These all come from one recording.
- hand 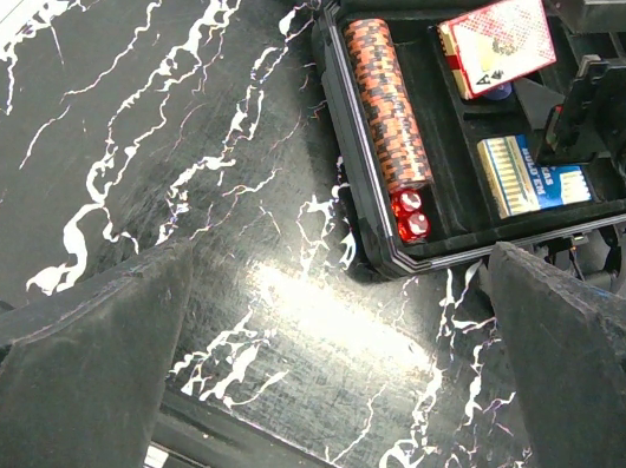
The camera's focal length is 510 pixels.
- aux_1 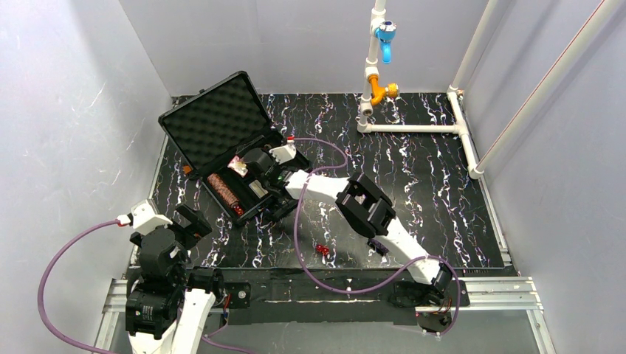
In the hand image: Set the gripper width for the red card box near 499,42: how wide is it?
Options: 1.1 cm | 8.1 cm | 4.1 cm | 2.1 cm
8.1 cm
